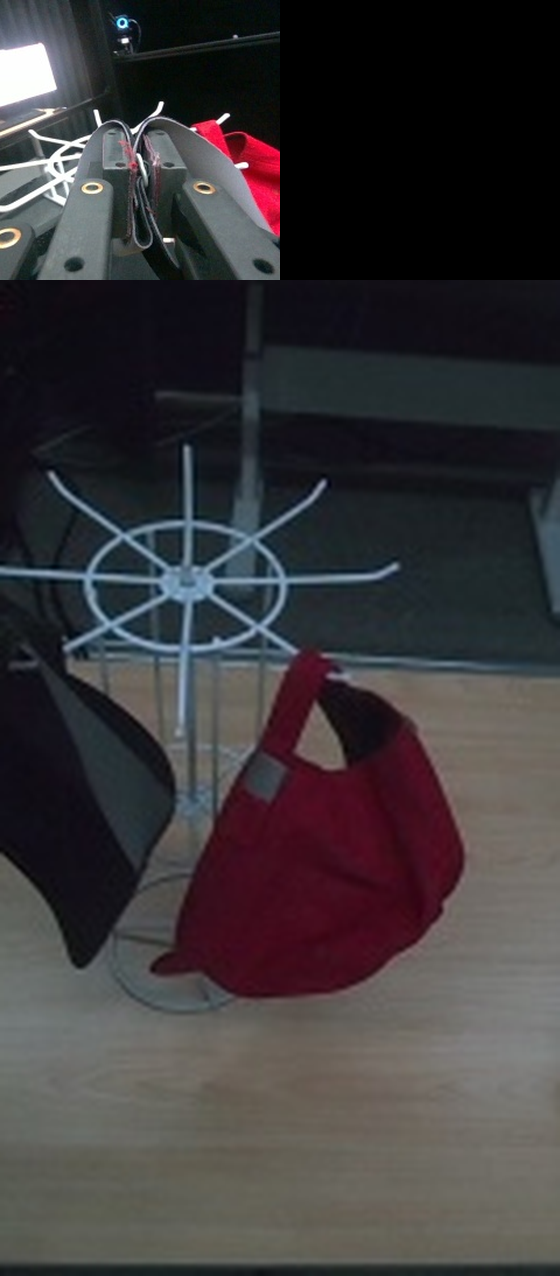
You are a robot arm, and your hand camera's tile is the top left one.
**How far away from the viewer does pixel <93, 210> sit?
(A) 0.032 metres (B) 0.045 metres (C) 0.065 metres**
C

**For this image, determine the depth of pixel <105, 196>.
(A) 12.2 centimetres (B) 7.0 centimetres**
B

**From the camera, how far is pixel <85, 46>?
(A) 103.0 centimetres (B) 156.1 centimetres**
B

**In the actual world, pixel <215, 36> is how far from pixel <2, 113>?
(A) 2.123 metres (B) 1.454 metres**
B

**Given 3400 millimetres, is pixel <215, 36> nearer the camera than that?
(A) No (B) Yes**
B

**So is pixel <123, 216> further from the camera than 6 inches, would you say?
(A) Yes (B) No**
B

